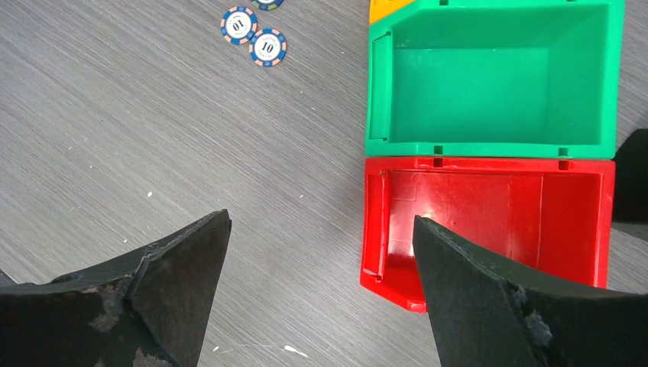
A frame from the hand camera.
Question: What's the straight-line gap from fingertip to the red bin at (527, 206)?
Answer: Approx. 10.1 inches

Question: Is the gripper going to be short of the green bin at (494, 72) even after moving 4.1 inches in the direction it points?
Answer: Yes

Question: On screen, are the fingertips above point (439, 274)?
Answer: Yes

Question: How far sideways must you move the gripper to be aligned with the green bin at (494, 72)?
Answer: 6.5 inches to the right

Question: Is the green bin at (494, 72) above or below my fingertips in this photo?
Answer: Above

